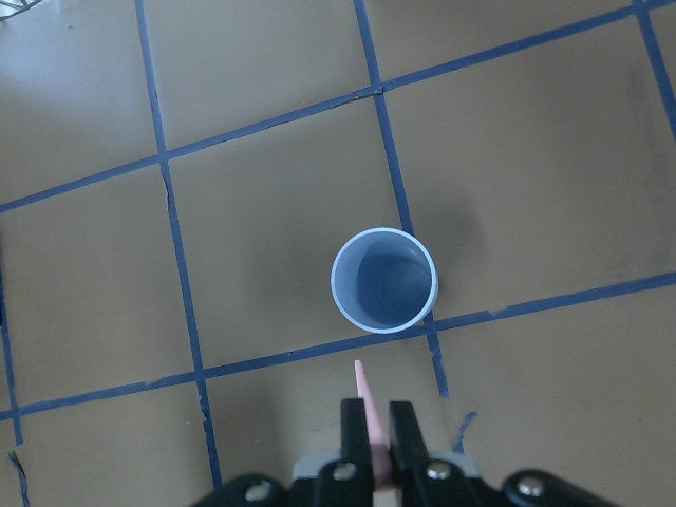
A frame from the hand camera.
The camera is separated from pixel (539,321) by 43.0 cm.
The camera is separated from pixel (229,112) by 52.3 cm.
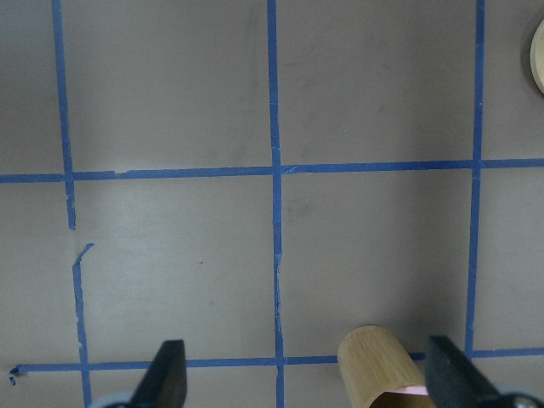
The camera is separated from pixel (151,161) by 46.3 cm.
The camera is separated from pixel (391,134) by 46.1 cm.
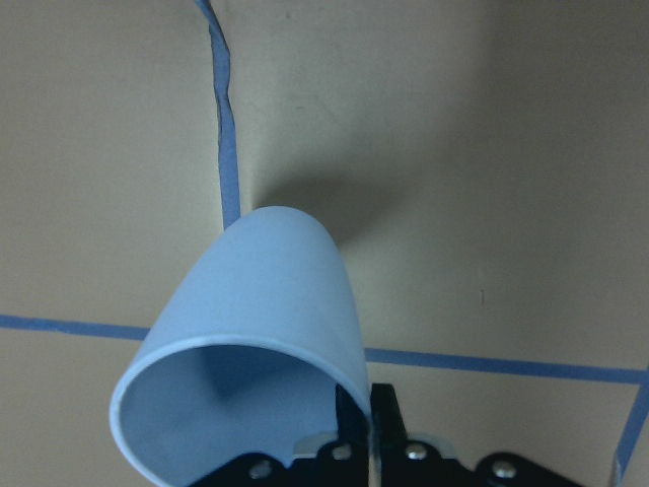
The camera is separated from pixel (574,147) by 22.6 cm.
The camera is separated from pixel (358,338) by 15.9 cm.
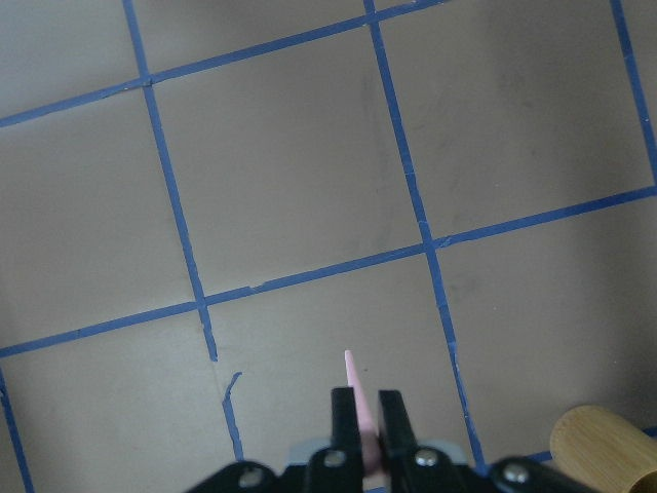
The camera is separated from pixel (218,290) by 50.0 cm.
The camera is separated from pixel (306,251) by 49.4 cm.
